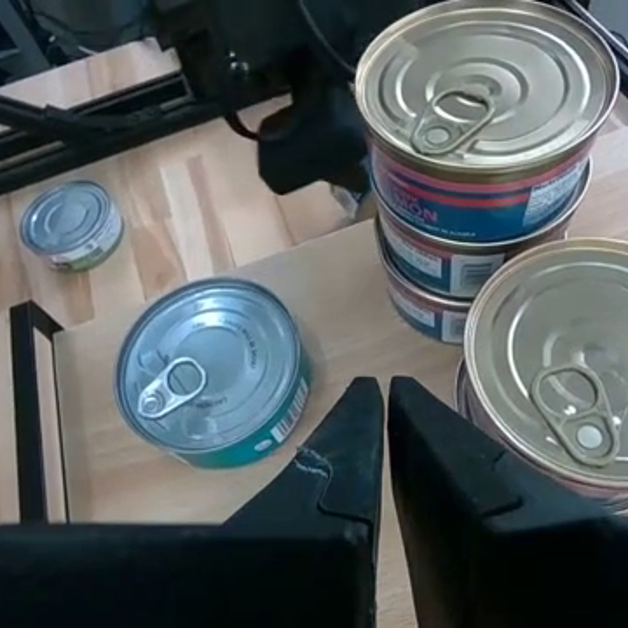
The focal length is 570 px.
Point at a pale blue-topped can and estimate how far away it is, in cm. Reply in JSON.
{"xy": [211, 377], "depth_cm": 25.1}
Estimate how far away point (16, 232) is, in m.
0.563
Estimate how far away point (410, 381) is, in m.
0.102
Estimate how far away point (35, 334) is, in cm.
27.9
